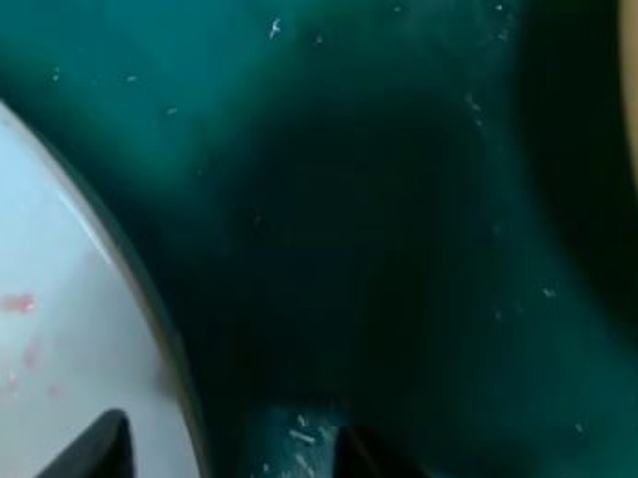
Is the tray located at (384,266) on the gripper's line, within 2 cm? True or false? false
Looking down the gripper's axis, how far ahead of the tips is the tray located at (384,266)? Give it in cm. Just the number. 1.2
